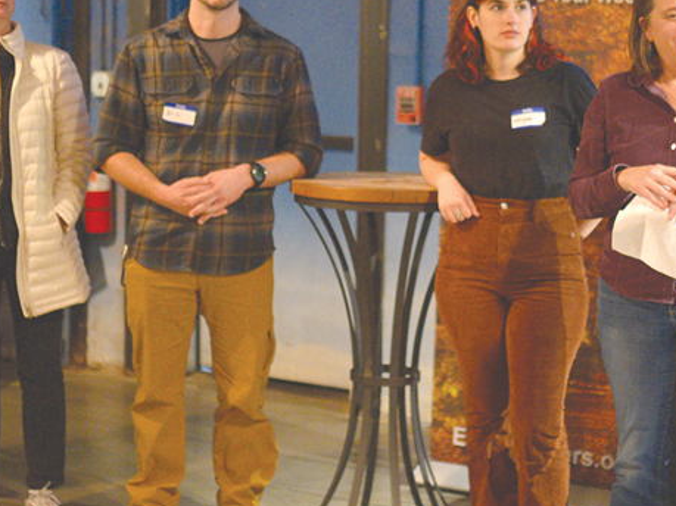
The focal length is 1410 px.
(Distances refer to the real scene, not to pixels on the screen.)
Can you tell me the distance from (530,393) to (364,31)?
99.0 inches

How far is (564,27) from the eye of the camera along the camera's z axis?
4.39 metres

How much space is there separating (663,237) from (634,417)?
1.55ft

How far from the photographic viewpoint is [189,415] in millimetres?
5778

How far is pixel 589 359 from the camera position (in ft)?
14.3

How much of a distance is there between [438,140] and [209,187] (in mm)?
638

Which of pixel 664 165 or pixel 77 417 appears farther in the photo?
pixel 77 417

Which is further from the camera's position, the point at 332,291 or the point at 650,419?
the point at 332,291

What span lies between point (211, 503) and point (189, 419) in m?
1.13

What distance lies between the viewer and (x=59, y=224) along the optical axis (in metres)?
4.23

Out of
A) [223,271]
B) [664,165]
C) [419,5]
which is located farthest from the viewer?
[419,5]

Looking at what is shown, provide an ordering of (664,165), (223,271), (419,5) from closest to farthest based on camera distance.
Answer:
(664,165) → (223,271) → (419,5)

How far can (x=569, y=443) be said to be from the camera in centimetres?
447

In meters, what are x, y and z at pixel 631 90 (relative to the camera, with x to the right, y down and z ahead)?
(0.70, -0.39, 3.33)

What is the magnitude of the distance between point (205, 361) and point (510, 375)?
9.71ft

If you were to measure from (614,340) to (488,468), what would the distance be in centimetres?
62

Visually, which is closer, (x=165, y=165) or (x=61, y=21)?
(x=165, y=165)

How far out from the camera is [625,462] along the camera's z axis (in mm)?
3408

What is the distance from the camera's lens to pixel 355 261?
3896 mm

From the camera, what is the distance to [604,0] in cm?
432

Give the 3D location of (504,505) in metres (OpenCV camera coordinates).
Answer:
(0.45, 0.69, 3.83)

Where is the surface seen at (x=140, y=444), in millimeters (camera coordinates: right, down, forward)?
(-563, 550, 4084)

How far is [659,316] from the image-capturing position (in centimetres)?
329
